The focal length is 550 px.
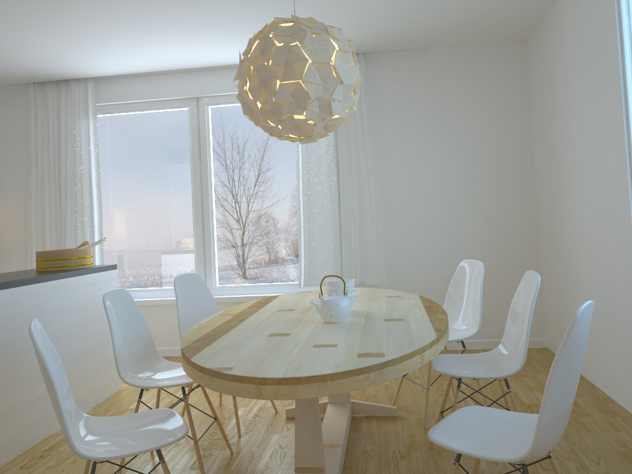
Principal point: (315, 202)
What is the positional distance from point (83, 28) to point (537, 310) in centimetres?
433

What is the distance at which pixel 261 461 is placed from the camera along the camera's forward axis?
108 inches

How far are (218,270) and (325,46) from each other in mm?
3197

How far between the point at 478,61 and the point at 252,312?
3277 mm

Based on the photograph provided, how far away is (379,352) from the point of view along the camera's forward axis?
1.86m

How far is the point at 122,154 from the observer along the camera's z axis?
5402 mm

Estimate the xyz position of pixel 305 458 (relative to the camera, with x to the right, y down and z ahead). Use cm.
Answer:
(-4, 96, 205)

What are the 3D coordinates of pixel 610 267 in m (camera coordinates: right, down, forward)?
(1.78, 0.39, 3.30)

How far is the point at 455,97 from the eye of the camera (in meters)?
4.92

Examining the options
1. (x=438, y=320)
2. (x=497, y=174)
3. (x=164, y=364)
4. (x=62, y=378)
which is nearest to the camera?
(x=62, y=378)

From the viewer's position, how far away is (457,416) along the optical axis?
193cm

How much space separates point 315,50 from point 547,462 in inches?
86.9

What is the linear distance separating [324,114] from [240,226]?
9.30 feet

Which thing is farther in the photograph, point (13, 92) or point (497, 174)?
point (13, 92)

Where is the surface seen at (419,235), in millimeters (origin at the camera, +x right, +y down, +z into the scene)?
(936, 296, 4919)

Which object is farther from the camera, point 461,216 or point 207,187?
point 207,187

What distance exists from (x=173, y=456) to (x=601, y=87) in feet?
10.5

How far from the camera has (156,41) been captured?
172 inches

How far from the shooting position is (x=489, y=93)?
4887 mm

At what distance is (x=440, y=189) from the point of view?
4.91 m

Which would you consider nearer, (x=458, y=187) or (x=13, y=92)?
(x=458, y=187)

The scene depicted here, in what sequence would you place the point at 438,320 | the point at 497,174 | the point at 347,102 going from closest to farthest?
1. the point at 438,320
2. the point at 347,102
3. the point at 497,174

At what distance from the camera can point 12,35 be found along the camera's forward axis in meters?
4.09
